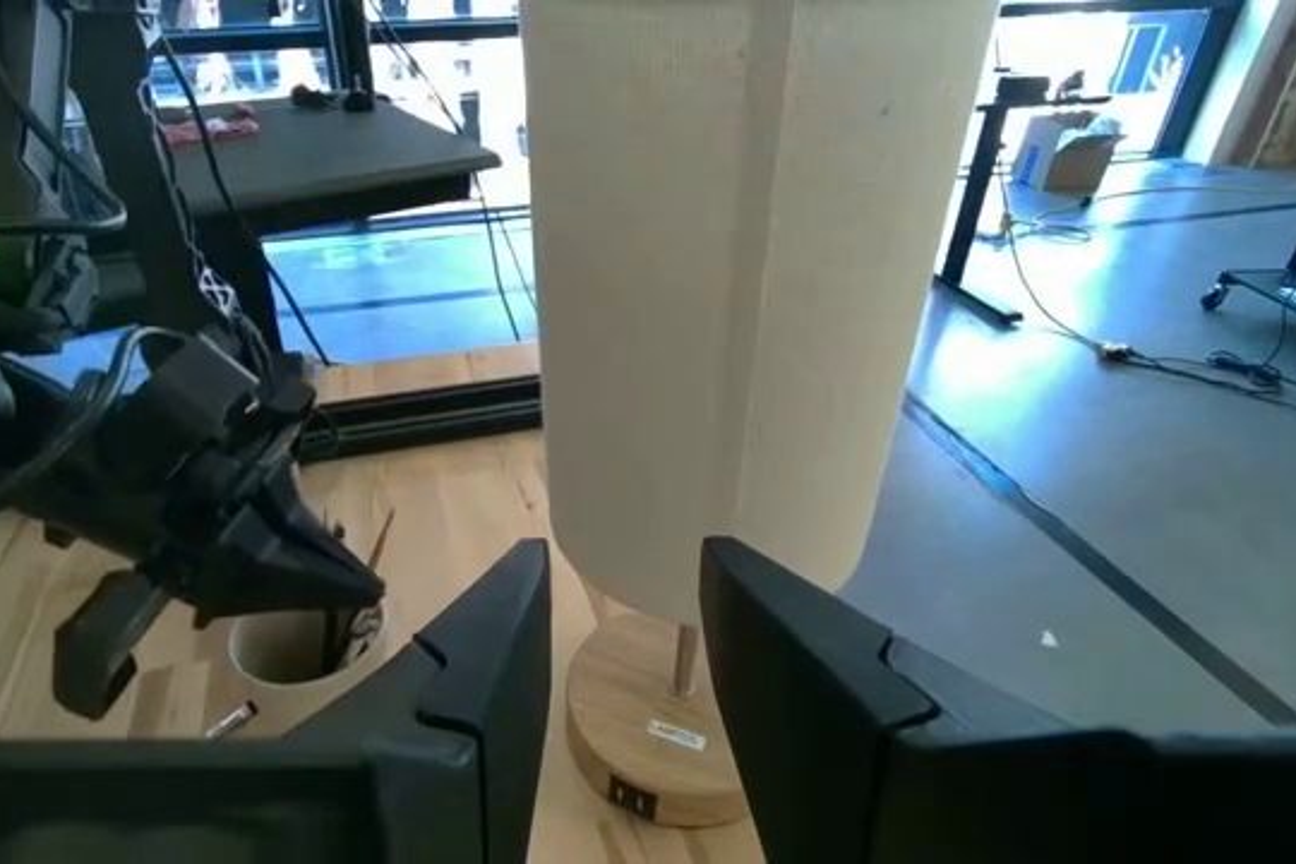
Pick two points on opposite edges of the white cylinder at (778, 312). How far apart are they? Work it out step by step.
Real size ~ 13.7 cm
Edge pixels: (541, 312), (920, 312)
Size in pixels = 920 - 541 = 379 px
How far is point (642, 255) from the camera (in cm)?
24.7
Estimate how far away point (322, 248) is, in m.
3.501
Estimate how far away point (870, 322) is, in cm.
25.8
